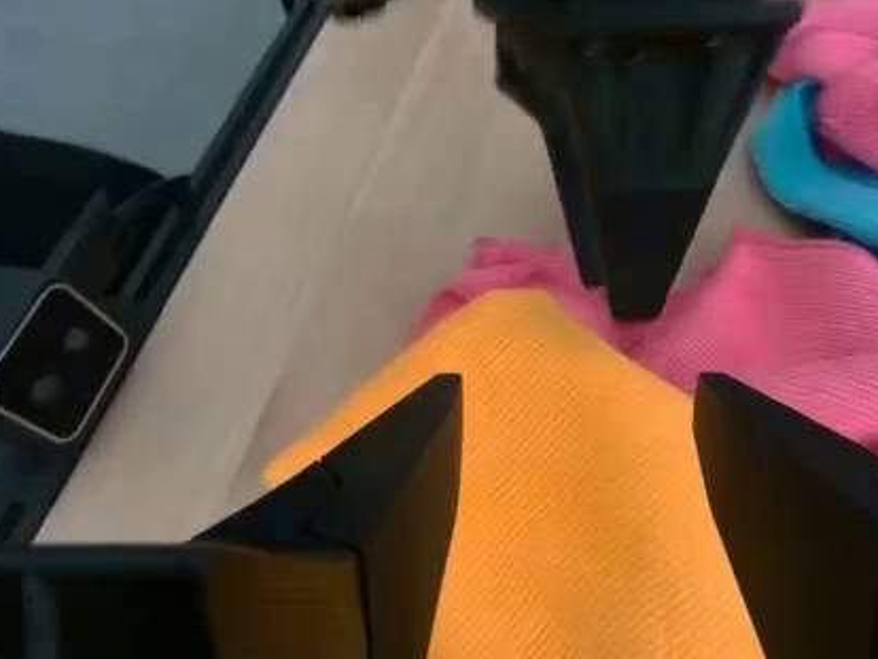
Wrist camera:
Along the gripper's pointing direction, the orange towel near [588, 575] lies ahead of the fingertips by 0.044m.
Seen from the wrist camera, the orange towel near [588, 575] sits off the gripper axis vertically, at 0.078m down.
